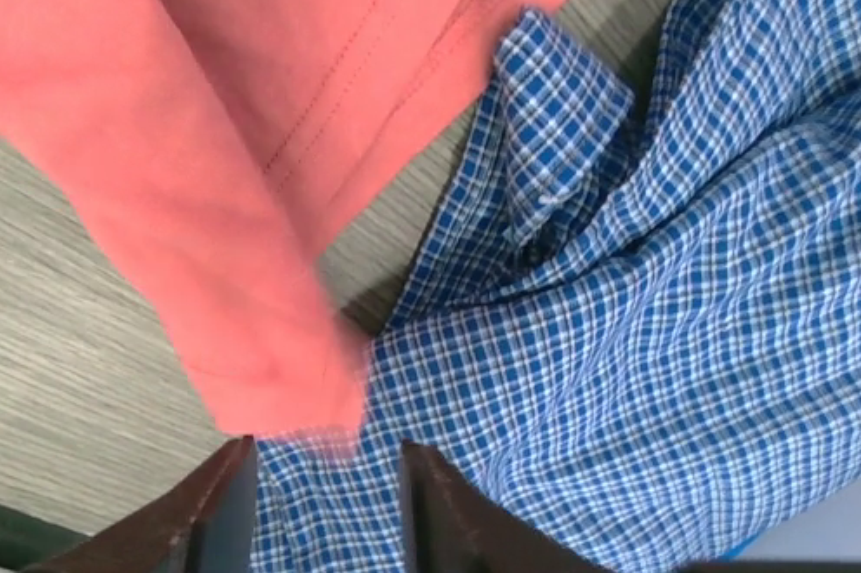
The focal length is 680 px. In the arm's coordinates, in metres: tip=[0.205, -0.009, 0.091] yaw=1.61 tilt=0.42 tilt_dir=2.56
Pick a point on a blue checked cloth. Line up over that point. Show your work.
Blue checked cloth: at (639, 335)
Going straight down, the gripper lands at: (284, 341)
Offset right in the picture ≈ 0.120 m
Offset up in the picture ≈ -0.012 m
Picture right, in the arm's axes = (cos(yaw), sin(yaw)) = (cos(1.61), sin(1.61)) = (-0.039, 0.999)
Picture up, in the arm's axes = (-sin(yaw), cos(yaw)) = (-0.999, -0.039)
Move = offset right * picture right + offset up * picture up = 0.120 * (-0.039, 0.999) + (-0.012) * (-0.999, -0.039) = (0.007, 0.120) m
Goal = tip + move = (0.205, -0.009) + (0.007, 0.120) = (0.212, 0.111) m
Distance to move = sqrt(0.007^2 + 0.120^2) = 0.120 m
Lined up before the move (within 0.02 m)? 0.120 >= 0.02, so no
